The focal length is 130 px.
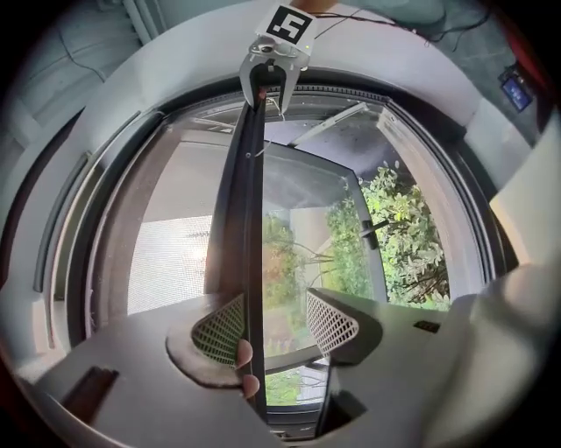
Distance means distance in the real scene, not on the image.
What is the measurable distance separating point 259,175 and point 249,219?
50mm

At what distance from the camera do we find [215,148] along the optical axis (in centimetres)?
42.2

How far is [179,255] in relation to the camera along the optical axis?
25.6cm

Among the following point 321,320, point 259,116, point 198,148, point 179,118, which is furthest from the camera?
point 198,148

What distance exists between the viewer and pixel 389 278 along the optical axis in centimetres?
47.7

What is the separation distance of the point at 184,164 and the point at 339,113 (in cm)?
54.1

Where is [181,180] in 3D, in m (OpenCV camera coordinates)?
(-0.281, -0.122, 0.321)

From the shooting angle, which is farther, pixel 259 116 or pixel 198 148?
pixel 198 148

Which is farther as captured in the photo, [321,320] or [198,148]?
[198,148]

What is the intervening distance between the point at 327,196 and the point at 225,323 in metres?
0.525

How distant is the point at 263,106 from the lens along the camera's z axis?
0.642 feet

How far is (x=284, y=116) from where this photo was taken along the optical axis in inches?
15.20

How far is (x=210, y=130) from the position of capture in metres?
0.372

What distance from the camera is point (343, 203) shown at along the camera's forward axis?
1.757 feet

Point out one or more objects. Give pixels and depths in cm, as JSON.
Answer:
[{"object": "insect screen", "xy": [241, 219], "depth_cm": 12.1}]

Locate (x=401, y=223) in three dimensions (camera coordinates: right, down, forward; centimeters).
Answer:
(50.7, 0.2, 43.8)

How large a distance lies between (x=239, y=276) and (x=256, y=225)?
4.8 cm

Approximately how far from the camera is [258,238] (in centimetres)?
12.0
